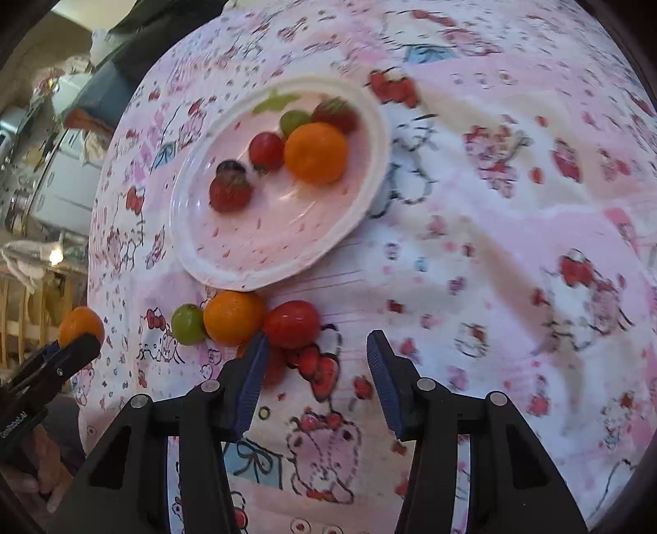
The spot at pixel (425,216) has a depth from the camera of 0.13 m.
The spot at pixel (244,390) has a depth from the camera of 0.08 m.
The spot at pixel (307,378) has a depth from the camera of 0.14 m.
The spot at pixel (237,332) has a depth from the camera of 0.15 m.
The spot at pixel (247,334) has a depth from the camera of 0.15 m.
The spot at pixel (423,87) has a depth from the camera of 0.14 m.
